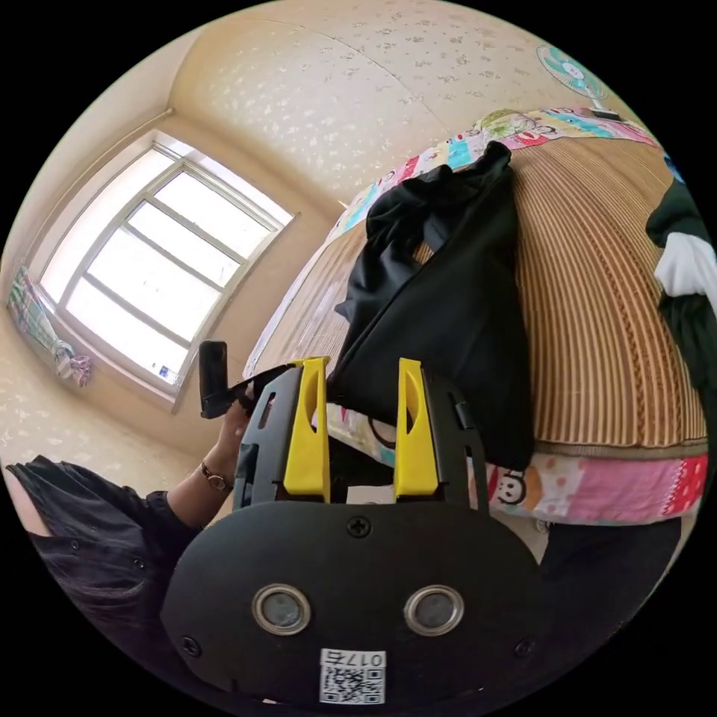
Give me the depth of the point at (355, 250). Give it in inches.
Somewhere near 27 inches.
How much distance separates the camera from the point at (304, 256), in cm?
Looks like 156 centimeters.
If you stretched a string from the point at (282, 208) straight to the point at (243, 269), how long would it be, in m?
It's about 0.65 meters.
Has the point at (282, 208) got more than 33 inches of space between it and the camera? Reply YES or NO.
YES
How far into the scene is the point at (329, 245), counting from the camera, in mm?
Maybe 1021 millimeters.
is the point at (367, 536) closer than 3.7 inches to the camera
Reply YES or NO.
YES
